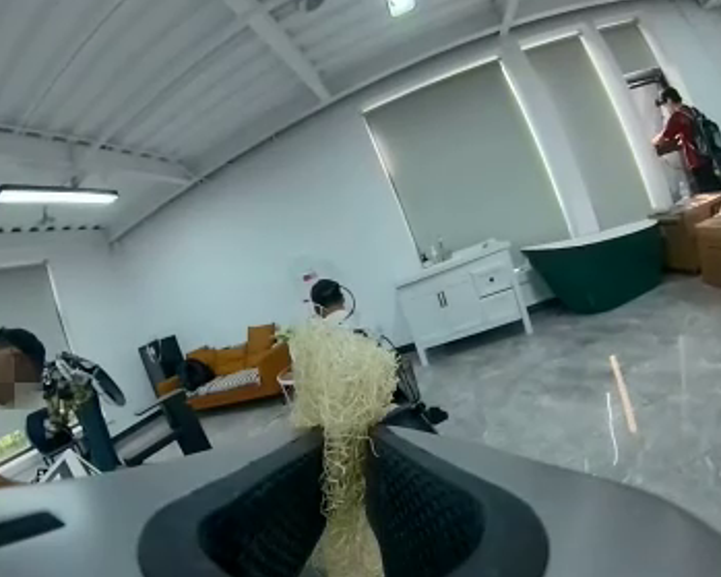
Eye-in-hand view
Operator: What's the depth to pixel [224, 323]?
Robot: About 370.4 cm from the camera.
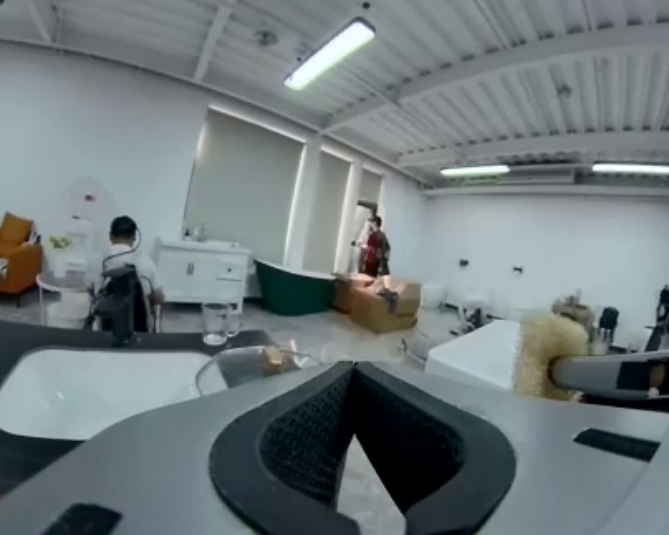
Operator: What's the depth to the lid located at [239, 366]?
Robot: About 55.5 cm from the camera.
